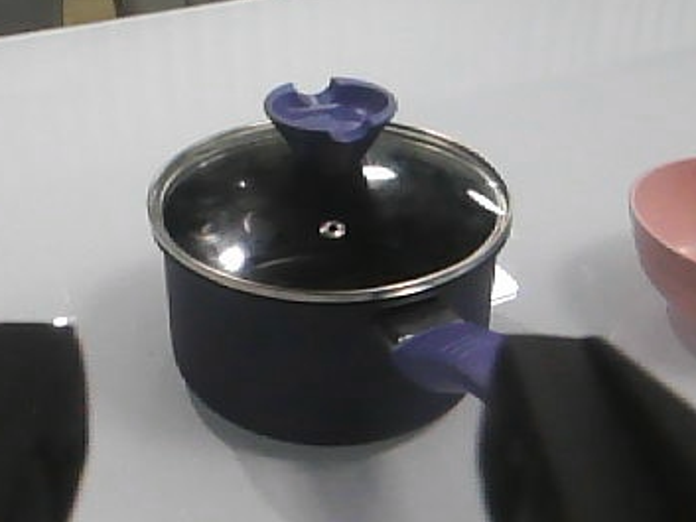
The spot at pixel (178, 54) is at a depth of 849mm.
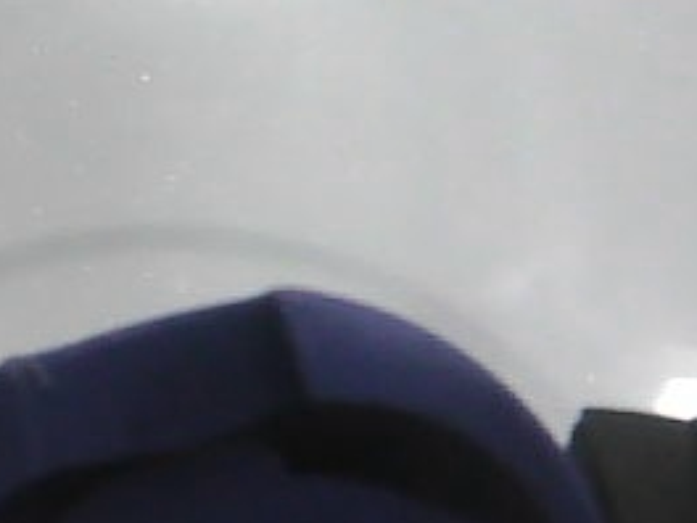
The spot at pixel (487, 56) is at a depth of 236mm.
